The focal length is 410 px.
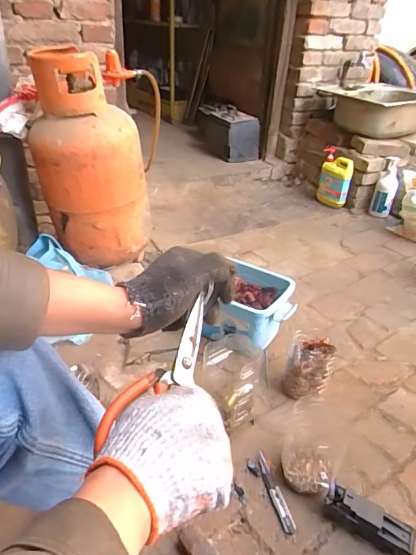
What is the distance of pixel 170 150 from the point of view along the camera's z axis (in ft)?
6.712

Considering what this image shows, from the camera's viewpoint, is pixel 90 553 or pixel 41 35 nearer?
pixel 90 553

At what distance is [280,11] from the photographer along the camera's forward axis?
5.747 ft

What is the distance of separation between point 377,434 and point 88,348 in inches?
26.91

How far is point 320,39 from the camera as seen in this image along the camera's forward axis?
1.711m

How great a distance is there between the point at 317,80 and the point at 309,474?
1.665 metres

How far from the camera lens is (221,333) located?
3.260ft

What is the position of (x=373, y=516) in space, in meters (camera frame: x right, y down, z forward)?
(0.258, 0.373, 0.635)

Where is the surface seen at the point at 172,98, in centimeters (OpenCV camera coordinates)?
(-22.4, -112.1, 255.5)

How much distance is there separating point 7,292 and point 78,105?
2.971 feet

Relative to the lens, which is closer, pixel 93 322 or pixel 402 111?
pixel 93 322

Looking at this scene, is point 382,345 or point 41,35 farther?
point 41,35

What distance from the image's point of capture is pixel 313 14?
162.3cm

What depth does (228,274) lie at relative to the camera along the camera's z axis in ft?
1.265

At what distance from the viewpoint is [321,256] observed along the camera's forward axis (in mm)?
1441

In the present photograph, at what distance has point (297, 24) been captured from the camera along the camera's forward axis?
1.694m

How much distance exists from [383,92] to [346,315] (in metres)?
1.161

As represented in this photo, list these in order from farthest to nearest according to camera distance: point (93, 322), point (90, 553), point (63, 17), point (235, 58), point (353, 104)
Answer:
point (235, 58) → point (353, 104) → point (63, 17) → point (93, 322) → point (90, 553)

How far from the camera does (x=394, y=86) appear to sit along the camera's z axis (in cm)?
187.6

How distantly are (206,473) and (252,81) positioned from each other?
2070 millimetres

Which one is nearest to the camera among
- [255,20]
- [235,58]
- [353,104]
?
[353,104]

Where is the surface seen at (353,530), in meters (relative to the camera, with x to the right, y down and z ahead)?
(0.233, 0.404, 0.649)

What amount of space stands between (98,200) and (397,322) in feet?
2.940
